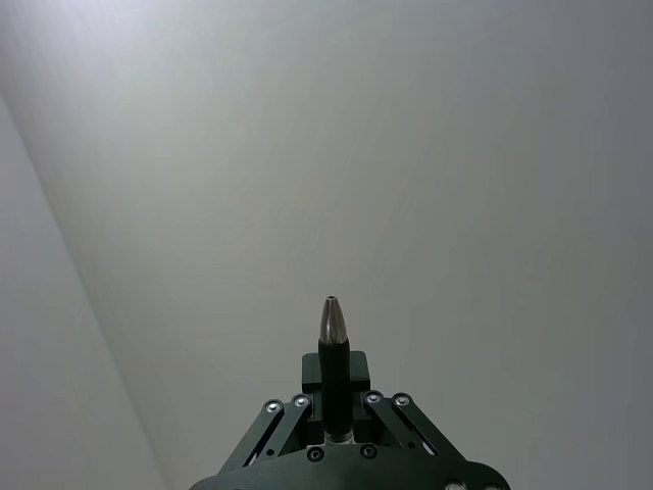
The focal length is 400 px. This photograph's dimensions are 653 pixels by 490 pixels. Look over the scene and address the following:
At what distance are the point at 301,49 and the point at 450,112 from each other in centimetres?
14.6

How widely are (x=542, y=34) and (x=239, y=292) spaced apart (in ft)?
1.317

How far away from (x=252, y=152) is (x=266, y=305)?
0.594 feet

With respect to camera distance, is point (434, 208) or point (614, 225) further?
point (434, 208)

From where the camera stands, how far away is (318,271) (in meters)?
0.426

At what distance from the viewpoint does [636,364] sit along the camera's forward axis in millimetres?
285

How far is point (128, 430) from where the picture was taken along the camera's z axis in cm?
86.1

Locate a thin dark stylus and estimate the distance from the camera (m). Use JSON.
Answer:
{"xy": [334, 351], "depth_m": 0.136}

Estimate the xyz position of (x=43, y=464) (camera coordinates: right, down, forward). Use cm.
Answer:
(-51.7, 40.6, 73.7)

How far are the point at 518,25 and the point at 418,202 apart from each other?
5.61 inches

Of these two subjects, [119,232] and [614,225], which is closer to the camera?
[614,225]

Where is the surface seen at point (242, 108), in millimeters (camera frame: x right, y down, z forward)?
(-83, -141, 415)

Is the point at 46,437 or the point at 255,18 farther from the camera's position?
the point at 46,437

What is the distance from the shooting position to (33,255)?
0.813 metres

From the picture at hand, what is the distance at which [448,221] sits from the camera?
13.05 inches

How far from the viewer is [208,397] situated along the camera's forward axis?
2.115 ft

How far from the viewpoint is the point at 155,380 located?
2.495 ft

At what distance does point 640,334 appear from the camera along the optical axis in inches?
10.91
